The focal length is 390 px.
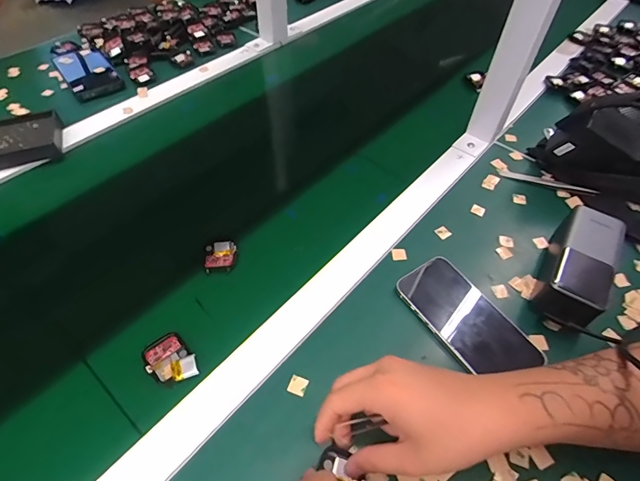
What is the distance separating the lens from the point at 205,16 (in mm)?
817

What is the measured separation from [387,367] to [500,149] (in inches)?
16.90

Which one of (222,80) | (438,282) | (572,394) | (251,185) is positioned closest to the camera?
(572,394)

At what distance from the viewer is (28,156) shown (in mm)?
529

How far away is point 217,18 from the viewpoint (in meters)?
0.813

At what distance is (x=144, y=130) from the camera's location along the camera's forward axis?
63.2 cm

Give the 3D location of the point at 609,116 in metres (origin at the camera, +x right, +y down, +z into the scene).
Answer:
(0.350, -0.149, 0.475)

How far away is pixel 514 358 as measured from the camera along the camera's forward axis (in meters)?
0.372

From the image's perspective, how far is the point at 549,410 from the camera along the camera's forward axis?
0.897ft

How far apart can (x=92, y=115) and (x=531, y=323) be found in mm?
656

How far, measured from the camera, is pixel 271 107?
35.73 inches

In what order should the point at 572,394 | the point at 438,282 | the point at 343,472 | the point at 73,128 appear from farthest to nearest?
the point at 73,128
the point at 438,282
the point at 343,472
the point at 572,394

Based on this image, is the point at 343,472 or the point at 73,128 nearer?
the point at 343,472

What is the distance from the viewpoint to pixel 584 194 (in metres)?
0.511

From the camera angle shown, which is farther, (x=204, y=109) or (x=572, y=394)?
(x=204, y=109)

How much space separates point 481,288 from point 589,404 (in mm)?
158

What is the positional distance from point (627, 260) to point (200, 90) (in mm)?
685

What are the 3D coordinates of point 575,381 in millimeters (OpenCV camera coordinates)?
(188, 104, 289)

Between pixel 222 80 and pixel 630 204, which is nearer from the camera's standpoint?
pixel 630 204

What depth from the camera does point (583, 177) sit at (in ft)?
1.670

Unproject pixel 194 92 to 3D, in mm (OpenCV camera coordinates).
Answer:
(-220, -259, 690)

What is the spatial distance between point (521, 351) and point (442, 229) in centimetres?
16.0

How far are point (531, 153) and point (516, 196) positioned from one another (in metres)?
0.096
